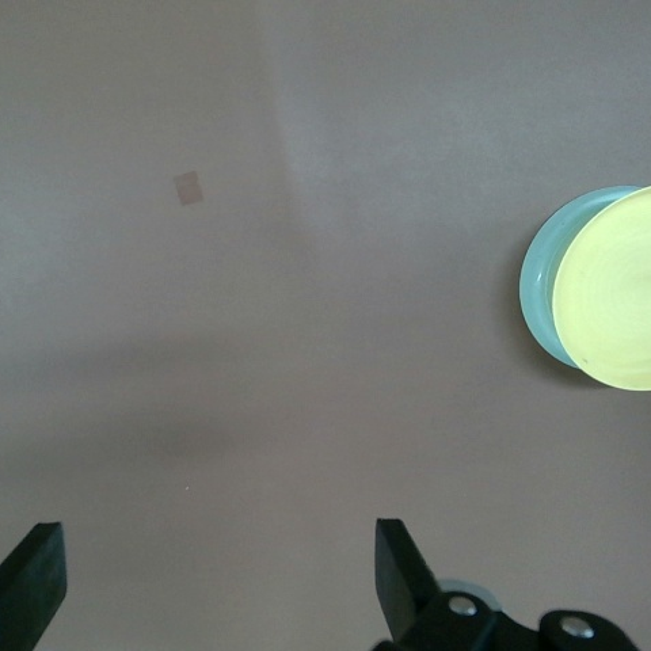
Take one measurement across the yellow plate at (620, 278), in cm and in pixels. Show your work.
Actual size ≈ 16.9 cm
Opposite edges: (618, 201), (618, 387)
Apparent size = 387 - 201 = 186 px
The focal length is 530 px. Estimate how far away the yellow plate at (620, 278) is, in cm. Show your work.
Depth = focal length × actual size / apparent size = 530 × 16.9 / 186 = 48.2 cm
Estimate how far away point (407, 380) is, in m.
0.539
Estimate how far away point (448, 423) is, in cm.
54.3
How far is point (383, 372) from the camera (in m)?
0.539
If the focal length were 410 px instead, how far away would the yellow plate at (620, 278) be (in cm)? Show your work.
Depth = focal length × actual size / apparent size = 410 × 16.9 / 186 = 37.3 cm
